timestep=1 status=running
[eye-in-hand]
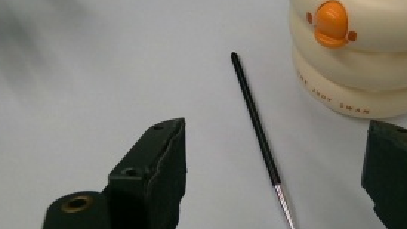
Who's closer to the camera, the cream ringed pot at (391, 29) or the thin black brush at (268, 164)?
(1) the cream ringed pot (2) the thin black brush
1

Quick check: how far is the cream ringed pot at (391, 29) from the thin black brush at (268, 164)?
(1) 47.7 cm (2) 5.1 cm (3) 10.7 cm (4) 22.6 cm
3

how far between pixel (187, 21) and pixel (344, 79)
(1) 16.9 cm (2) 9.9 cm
1

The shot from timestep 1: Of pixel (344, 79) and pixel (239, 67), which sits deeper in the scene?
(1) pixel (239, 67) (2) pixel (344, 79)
1

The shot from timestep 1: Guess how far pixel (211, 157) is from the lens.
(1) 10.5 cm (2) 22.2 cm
2

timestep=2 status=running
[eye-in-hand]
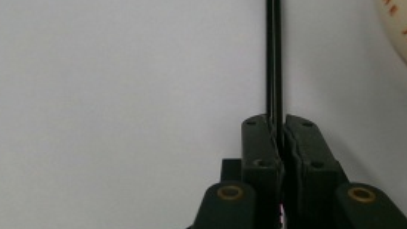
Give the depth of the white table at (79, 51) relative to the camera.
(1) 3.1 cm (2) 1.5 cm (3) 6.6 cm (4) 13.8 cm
4

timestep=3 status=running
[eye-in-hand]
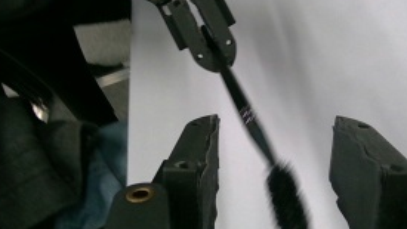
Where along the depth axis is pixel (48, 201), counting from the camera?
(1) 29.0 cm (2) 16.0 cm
1

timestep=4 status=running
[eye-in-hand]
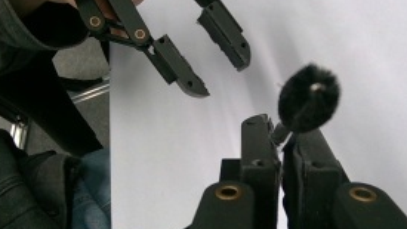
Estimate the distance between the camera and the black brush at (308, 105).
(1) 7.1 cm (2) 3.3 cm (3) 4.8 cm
1

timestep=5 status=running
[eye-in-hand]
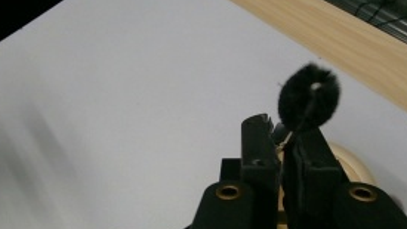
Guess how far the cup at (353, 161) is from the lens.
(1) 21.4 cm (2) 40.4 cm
1

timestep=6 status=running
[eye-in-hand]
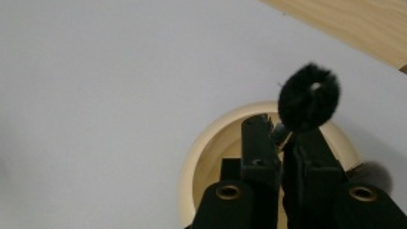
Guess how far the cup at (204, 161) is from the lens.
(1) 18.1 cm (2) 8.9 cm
1

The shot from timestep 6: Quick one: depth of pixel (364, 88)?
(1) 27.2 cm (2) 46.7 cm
1

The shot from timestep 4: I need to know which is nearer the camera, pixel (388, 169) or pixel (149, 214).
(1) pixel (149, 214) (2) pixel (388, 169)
2

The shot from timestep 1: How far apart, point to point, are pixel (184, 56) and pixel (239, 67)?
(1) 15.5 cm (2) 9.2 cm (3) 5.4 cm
3

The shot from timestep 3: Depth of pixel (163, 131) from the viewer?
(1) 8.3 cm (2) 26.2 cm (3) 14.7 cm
2

